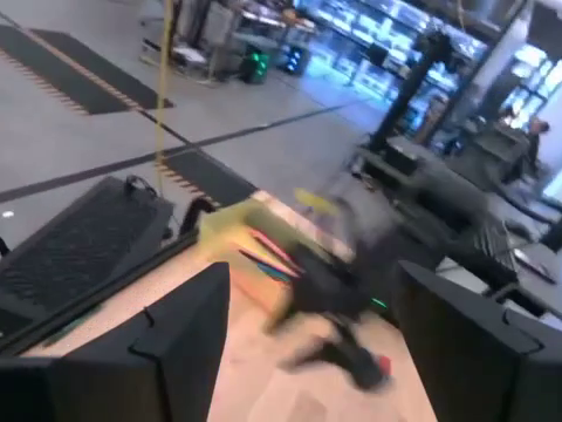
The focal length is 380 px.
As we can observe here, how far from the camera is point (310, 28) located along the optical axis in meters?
5.473

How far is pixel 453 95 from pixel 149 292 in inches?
40.00

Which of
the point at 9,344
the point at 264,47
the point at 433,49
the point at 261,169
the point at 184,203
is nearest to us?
the point at 9,344

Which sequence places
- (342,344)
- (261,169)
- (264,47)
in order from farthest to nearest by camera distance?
(264,47), (261,169), (342,344)

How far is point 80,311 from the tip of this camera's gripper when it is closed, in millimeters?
483

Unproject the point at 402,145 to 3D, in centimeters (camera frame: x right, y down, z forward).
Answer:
(39.1, -21.0, 122.5)

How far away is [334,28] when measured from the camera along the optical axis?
533.7 centimetres

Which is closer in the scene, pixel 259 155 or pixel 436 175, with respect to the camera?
pixel 436 175

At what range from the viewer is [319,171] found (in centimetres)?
369.3

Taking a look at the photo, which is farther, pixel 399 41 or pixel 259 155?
pixel 399 41

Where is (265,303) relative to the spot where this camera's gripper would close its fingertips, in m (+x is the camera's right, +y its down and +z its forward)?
(-0.037, 0.141, 0.553)

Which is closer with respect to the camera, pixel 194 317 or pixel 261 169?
pixel 194 317

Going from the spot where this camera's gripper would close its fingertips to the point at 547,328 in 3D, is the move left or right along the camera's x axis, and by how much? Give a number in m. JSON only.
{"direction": "right", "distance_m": 0.038}

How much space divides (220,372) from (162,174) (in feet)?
7.000

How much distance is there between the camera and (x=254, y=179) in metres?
2.975

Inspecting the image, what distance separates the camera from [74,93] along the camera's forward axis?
2.826m

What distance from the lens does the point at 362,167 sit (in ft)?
4.222

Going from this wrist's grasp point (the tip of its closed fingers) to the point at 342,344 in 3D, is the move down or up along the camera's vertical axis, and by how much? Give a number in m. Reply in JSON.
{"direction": "down", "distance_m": 0.112}

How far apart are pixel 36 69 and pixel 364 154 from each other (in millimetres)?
2821

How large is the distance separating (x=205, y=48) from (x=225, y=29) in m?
0.332

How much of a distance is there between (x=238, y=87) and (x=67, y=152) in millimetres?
2933

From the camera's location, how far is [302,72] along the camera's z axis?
18.778 ft

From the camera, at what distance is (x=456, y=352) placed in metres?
0.076

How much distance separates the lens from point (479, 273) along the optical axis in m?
1.129

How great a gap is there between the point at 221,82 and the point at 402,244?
4.740 m

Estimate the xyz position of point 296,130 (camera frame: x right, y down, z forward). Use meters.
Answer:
(0.183, -0.929, 4.409)

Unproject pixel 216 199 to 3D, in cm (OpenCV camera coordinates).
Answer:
(-42.9, -7.3, 250.6)
